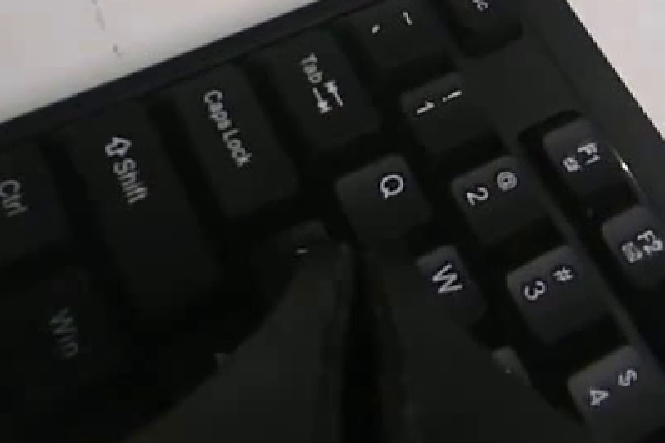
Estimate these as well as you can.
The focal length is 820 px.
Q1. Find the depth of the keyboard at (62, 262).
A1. 13.4 cm.

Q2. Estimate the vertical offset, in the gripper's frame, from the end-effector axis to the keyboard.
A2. Up by 0.4 cm.

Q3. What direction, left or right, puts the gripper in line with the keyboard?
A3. Left.

